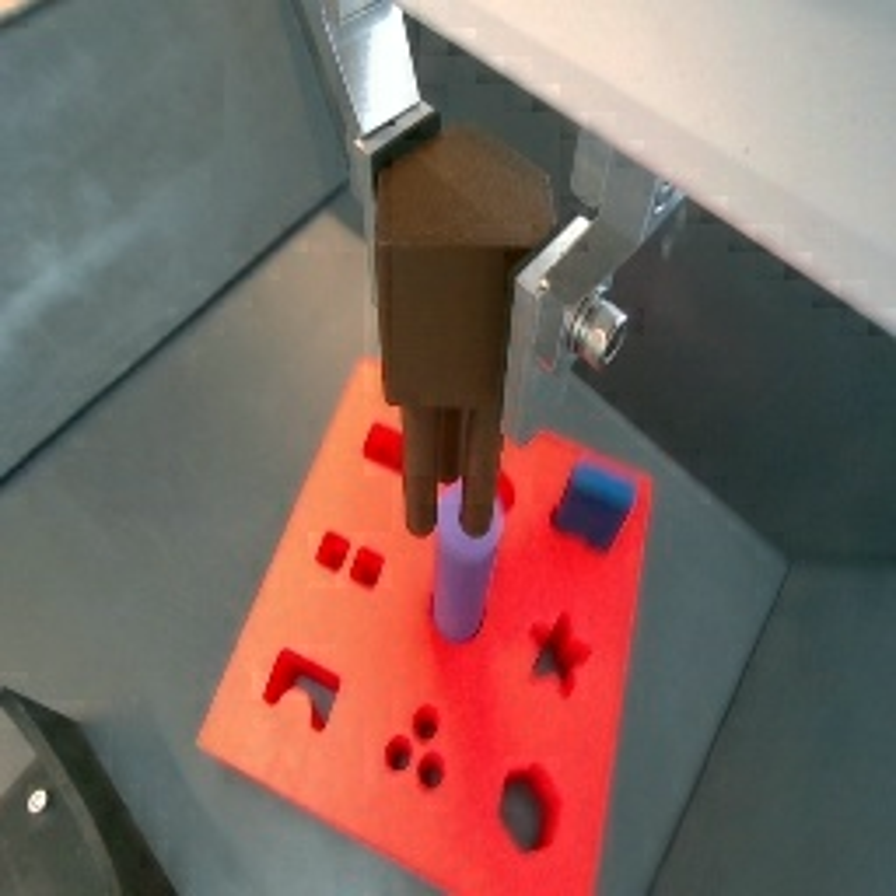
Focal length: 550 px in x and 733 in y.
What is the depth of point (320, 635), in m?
0.341
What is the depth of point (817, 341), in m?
0.351
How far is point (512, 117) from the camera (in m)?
0.428
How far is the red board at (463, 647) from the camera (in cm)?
33.3
